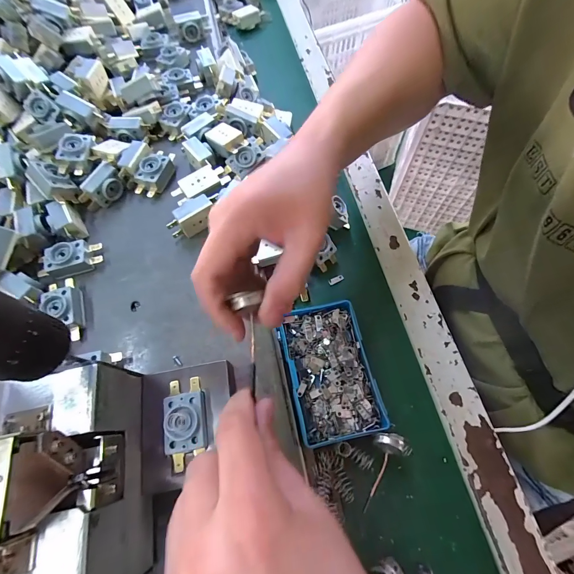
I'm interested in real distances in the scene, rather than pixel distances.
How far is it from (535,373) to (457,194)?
0.842 m

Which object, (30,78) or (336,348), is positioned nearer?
(336,348)

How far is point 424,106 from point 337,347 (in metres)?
0.238

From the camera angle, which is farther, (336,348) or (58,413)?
(336,348)

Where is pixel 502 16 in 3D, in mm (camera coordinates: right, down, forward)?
(151, -189, 218)

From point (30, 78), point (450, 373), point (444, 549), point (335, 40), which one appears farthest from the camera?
point (335, 40)

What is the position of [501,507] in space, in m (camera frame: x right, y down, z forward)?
(0.167, 0.173, 0.244)

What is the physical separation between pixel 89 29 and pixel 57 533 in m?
0.518

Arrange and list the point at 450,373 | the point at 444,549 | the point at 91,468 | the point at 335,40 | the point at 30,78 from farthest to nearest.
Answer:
the point at 335,40, the point at 30,78, the point at 450,373, the point at 444,549, the point at 91,468

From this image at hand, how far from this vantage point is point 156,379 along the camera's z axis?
242 millimetres

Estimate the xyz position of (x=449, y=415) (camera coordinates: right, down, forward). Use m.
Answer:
(0.142, 0.112, 0.272)

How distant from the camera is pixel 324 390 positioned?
279mm

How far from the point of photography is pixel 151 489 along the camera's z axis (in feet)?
0.692

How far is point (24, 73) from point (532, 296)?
0.558 metres

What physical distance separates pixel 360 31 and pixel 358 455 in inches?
37.46

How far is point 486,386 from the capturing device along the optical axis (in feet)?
0.995

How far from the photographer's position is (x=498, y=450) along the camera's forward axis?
25.9 centimetres

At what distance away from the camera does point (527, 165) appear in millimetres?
237

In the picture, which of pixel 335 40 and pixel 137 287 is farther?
pixel 335 40

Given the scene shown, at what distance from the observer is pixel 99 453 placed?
18.0cm

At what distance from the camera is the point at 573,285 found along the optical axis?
218mm

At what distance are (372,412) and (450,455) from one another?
74 millimetres

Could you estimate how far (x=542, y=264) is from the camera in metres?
0.237
